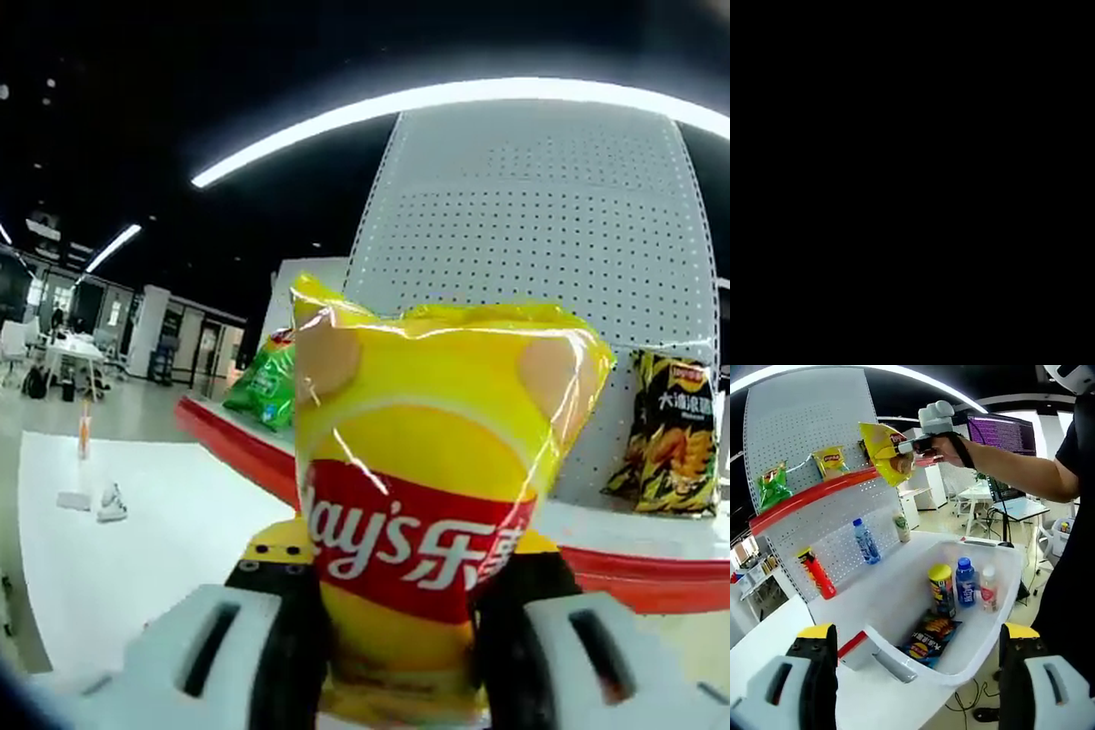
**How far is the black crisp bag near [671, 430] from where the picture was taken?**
217 mm

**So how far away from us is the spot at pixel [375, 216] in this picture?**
636 mm

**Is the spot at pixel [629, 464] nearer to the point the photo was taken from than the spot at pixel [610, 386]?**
Yes

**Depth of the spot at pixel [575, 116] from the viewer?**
421 mm

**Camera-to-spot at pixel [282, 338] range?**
402 mm

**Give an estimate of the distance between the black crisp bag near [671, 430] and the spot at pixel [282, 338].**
477 mm

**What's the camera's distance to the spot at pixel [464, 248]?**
521 mm

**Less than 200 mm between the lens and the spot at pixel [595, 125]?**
No

